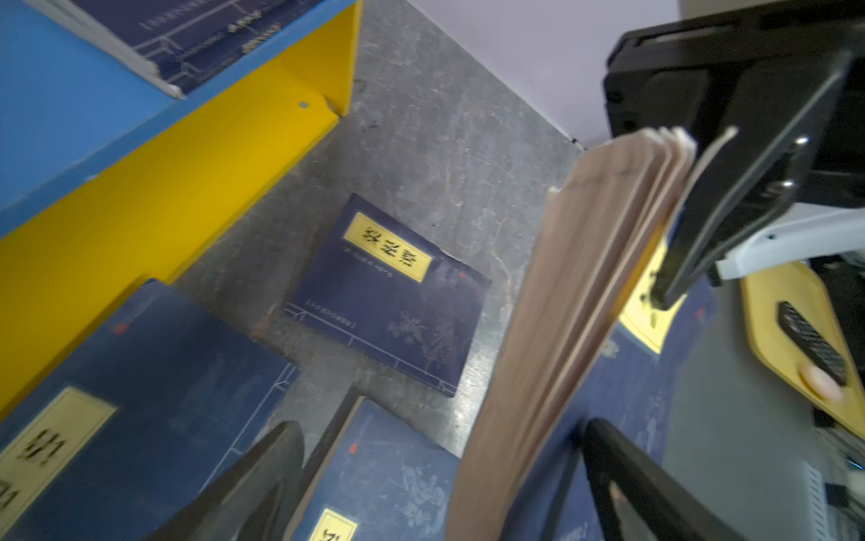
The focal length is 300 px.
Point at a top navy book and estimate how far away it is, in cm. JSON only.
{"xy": [385, 294], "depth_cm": 32.3}
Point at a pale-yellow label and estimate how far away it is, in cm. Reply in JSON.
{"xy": [367, 235], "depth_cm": 32.6}
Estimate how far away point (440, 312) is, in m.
0.34
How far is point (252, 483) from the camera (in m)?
0.07
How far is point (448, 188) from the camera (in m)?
0.42
